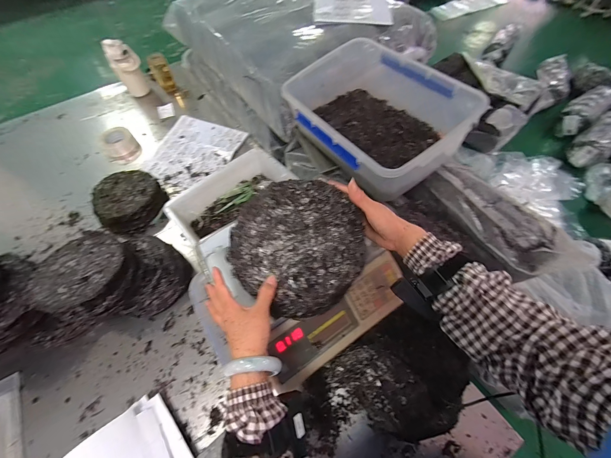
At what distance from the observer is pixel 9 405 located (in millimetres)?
607

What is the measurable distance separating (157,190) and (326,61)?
2.198 ft

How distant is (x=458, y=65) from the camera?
2.24 m

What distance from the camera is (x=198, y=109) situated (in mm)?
1300

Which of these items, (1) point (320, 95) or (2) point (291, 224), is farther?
(1) point (320, 95)

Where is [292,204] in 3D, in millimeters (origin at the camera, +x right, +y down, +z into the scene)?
(-21, -39, 420)

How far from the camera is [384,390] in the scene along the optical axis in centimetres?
50.0

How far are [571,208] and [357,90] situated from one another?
1697mm

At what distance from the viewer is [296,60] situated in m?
0.77

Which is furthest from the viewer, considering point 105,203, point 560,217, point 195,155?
point 560,217

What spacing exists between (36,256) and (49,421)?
486 mm

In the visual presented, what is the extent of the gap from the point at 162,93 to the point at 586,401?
159.3cm

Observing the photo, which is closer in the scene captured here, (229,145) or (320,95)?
(320,95)

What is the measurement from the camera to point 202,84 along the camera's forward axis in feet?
4.22

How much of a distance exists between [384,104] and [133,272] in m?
0.82

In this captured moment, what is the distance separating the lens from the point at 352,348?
0.54 metres

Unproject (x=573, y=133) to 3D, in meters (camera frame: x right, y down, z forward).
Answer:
(1.883, -0.674, 1.812)

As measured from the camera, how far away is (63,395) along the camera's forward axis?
0.62 m

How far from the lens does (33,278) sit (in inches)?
23.60

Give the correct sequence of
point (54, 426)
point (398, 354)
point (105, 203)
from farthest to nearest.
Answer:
point (105, 203) → point (54, 426) → point (398, 354)

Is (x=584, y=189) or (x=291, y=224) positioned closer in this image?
(x=291, y=224)

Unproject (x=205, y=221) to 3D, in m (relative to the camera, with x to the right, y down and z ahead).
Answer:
(-0.322, -0.025, 0.830)

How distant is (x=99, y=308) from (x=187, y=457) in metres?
0.38
